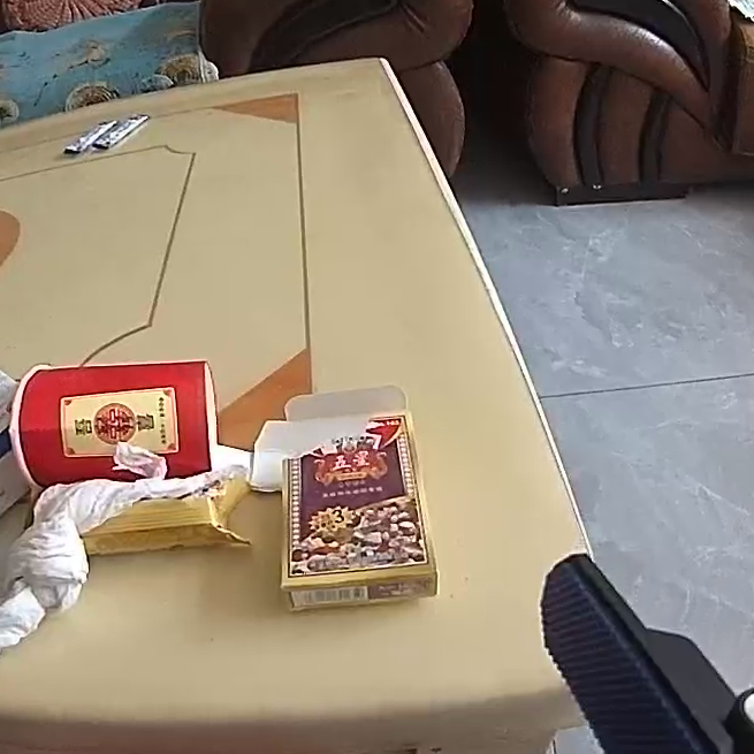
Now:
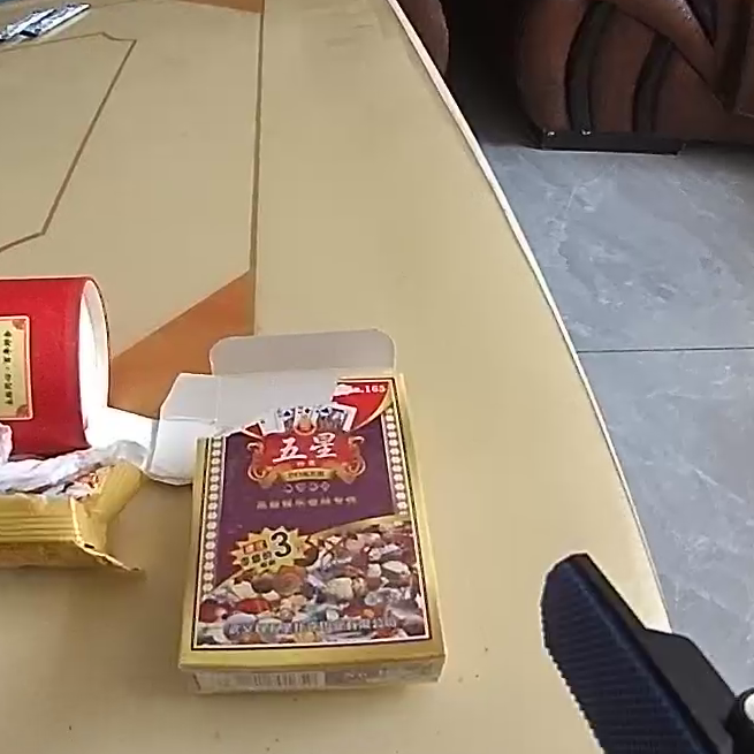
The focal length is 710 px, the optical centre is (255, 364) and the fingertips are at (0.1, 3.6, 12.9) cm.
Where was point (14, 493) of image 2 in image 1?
[169, 498]
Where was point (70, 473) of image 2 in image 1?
[204, 484]
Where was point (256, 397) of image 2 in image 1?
[317, 433]
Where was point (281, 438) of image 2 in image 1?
[335, 455]
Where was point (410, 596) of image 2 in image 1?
[415, 540]
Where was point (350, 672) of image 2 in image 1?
[382, 586]
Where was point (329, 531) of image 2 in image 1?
[366, 507]
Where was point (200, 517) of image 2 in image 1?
[288, 504]
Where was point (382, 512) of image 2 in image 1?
[398, 495]
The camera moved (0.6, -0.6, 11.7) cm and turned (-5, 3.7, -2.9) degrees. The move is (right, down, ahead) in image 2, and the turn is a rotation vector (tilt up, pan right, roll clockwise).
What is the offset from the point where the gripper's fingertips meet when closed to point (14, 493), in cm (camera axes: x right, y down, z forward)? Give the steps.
Same point in image 1: (169, 498)
Lens distortion: too large to triangulate
Depth ~ 18.2 cm
Right of the camera ~ -6.5 cm
Down from the camera ~ 3.5 cm
Offset = (right, down, depth) - fingertips = (-6.5, 3.5, 18.2) - (0.1, 3.6, 12.9) = (-6.6, -0.1, 5.3) cm
Would closing now pinch that exact spot? no
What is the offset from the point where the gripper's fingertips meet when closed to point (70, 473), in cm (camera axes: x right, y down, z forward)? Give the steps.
Same point in image 1: (204, 484)
Lens distortion: small
With the camera's turn undone = (204, 484) rotated by (5, -3.7, 2.9) degrees = (154, 418)
Shift in x = 154 - 70 = 84 px
Pixels from centre = 154 - 255 = -101 px
Depth = (focal length * move right - pixels from centre * move ahead) / shift = (710 * 0.6 - (-101) * 11.7) / 84 = (426 - (-1181.7)) / 84 = 1607.7 / 84 = 19.1 cm
Right of the camera ~ -5.2 cm
Down from the camera ~ 3.0 cm
Offset = (right, down, depth) - fingertips = (-5.2, 3.0, 19.1) - (0.1, 3.6, 12.9) = (-5.3, -0.6, 6.2) cm
Would closing now pinch that exact spot? no
